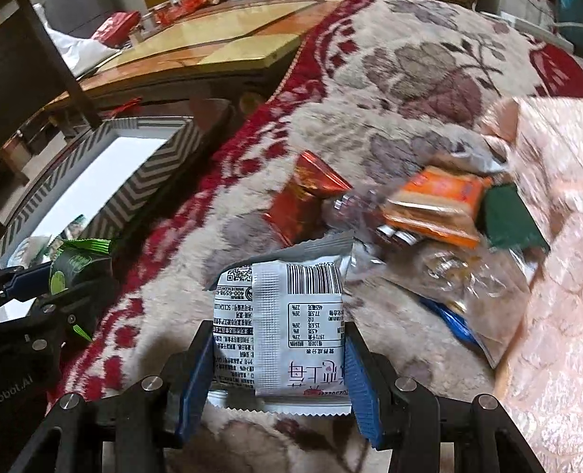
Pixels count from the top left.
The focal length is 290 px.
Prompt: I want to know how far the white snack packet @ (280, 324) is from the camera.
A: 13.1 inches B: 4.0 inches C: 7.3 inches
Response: B: 4.0 inches

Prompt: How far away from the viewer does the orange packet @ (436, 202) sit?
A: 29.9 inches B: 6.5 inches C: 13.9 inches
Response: B: 6.5 inches

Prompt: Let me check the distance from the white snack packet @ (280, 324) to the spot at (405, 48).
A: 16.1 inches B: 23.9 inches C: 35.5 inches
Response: A: 16.1 inches

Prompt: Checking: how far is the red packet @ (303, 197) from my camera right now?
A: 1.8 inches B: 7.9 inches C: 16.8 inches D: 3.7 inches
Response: B: 7.9 inches

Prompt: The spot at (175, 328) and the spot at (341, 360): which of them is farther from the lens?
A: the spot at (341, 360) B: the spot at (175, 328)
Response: B: the spot at (175, 328)

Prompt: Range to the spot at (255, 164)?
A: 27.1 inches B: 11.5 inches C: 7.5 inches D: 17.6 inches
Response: B: 11.5 inches

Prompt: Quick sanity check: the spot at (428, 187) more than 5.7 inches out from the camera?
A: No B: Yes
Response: B: Yes

